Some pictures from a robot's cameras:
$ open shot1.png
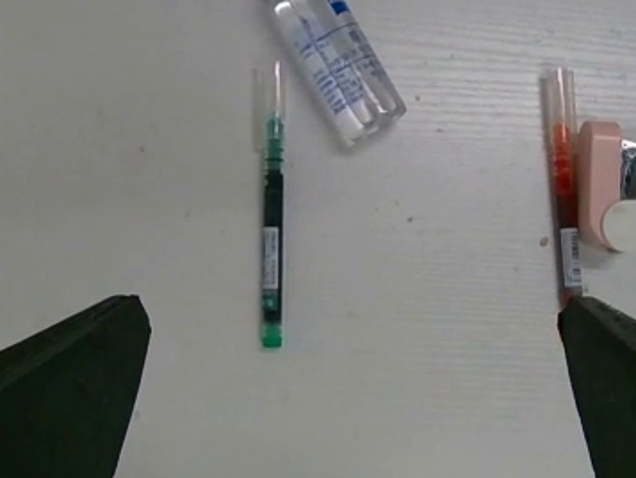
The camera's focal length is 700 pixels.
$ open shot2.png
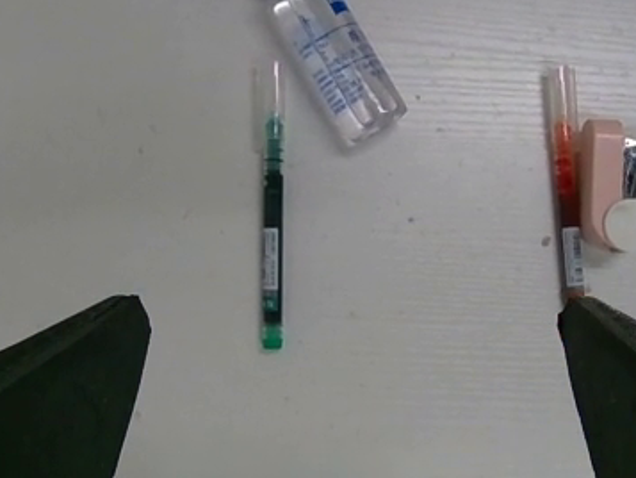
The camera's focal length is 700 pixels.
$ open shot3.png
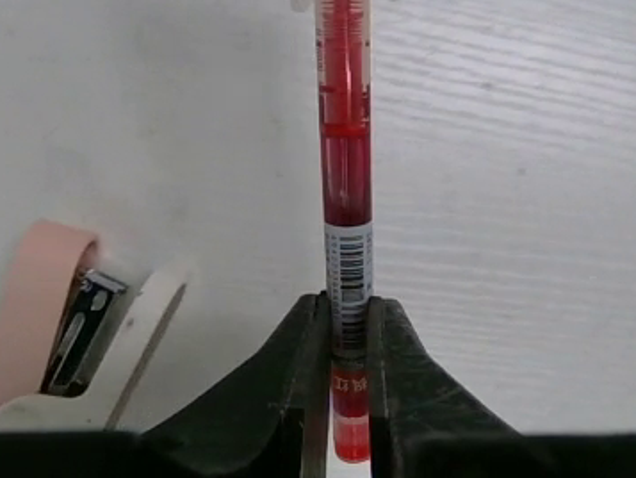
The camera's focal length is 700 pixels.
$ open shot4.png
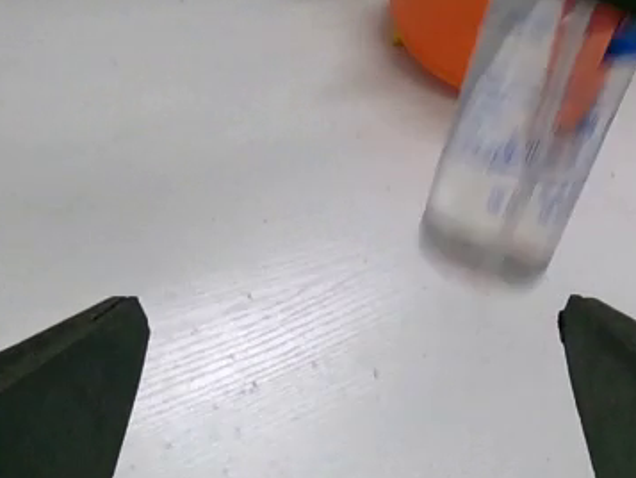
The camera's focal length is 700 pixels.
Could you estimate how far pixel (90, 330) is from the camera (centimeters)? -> 12.6 centimeters.
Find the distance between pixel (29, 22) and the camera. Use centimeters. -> 44.6 centimeters.
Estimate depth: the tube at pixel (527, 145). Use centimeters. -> 13.0 centimeters.
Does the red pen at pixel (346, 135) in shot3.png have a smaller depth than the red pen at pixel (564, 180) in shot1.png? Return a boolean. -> True
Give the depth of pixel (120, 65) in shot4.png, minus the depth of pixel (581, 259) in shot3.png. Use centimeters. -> 24.0 centimeters.
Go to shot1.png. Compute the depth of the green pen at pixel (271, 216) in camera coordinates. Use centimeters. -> 34.0 centimeters.
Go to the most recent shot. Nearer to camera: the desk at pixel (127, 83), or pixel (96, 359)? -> Pixel (96, 359).
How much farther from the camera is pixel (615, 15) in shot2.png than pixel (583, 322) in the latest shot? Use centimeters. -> 21.7 centimeters.
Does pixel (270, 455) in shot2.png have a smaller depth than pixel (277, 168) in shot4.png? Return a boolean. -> True
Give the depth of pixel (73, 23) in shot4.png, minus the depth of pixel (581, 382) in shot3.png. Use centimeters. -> 24.6 centimeters.
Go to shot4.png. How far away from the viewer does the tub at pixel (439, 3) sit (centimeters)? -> 45.8 centimeters.
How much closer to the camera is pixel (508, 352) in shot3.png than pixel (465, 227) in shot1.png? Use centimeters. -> 14.0 centimeters.
